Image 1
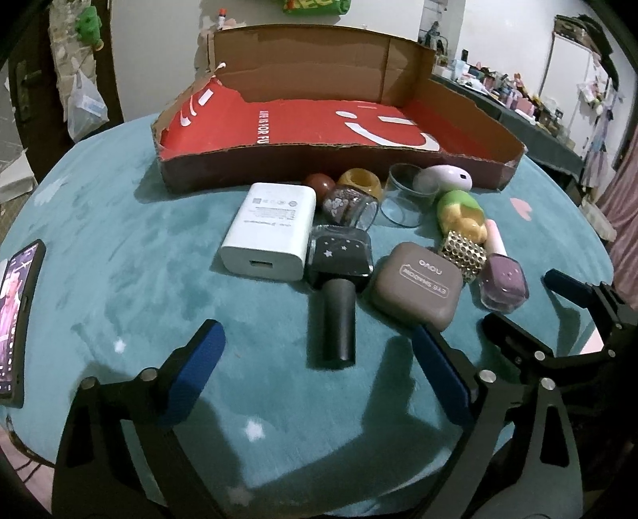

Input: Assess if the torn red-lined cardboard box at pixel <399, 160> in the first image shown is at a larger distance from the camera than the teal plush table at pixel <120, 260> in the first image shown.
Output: Yep.
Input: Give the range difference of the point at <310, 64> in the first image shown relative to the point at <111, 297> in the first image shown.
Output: From the camera, the point at <310, 64> in the first image shown is more distant than the point at <111, 297> in the first image shown by 192 mm.
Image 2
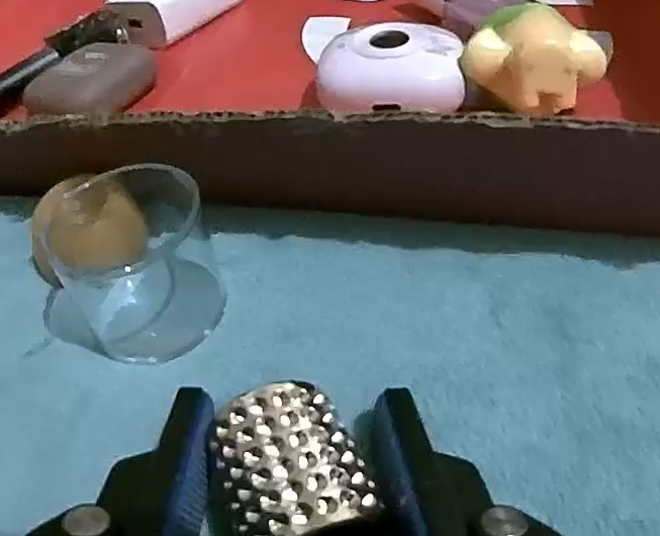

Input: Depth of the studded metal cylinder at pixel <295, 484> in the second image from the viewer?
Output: The estimated depth of the studded metal cylinder at pixel <295, 484> in the second image from the camera is 93 mm.
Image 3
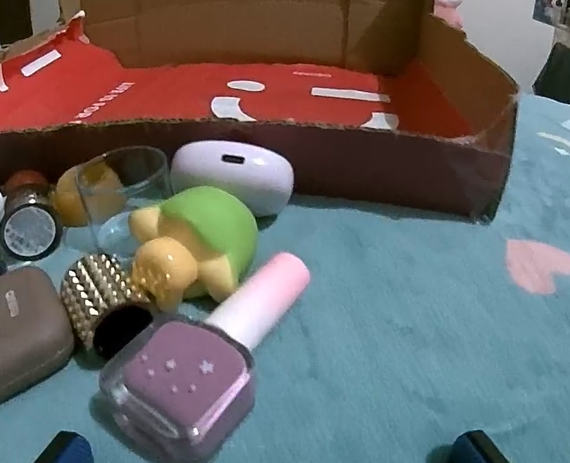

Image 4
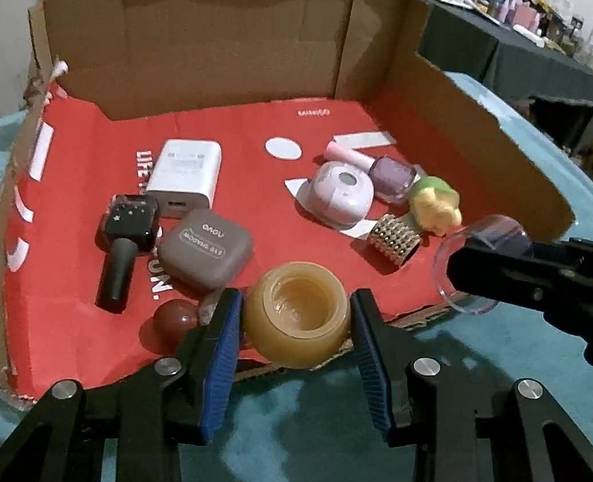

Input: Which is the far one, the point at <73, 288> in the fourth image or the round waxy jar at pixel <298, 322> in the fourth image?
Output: Of the point at <73, 288> in the fourth image and the round waxy jar at pixel <298, 322> in the fourth image, the camera is farther from the point at <73, 288> in the fourth image.
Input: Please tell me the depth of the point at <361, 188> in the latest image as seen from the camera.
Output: The scene depth at the point at <361, 188> in the latest image is 243 mm.
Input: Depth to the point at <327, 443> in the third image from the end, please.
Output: The distance from the camera to the point at <327, 443> in the third image from the end is 100 mm.
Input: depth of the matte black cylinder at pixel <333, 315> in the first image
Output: The z-distance from the camera to the matte black cylinder at pixel <333, 315> in the first image is 108 mm.
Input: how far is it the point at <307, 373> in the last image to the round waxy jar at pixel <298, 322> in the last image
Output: A straight line from the point at <307, 373> in the last image to the round waxy jar at pixel <298, 322> in the last image would be 86 mm long.
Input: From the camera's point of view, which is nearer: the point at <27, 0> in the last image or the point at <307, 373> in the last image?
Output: Weighing the point at <27, 0> in the last image against the point at <307, 373> in the last image for camera distance, the nearer is the point at <307, 373> in the last image.
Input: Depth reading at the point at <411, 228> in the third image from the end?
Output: The photo places the point at <411, 228> in the third image from the end at a depth of 169 mm.
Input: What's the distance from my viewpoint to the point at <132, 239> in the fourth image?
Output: Along the camera's viewing axis, the point at <132, 239> in the fourth image is 195 mm out.
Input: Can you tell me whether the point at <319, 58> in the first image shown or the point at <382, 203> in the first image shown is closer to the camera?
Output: Depth-wise, of the point at <319, 58> in the first image shown and the point at <382, 203> in the first image shown, the nearer is the point at <382, 203> in the first image shown.
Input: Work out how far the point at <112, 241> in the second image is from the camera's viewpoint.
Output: The point at <112, 241> in the second image is at a depth of 162 mm.
